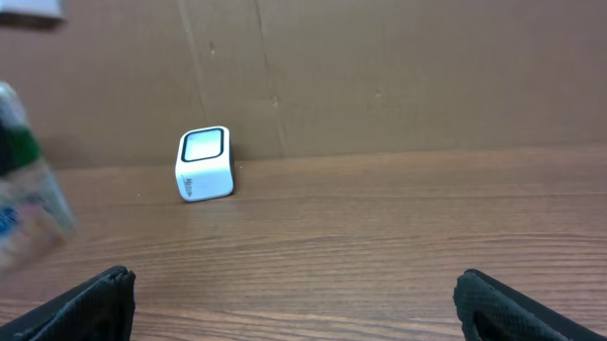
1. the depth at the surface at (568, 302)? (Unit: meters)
0.282 m
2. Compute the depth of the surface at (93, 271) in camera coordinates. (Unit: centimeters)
40.6 cm
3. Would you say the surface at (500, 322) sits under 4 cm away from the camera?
no
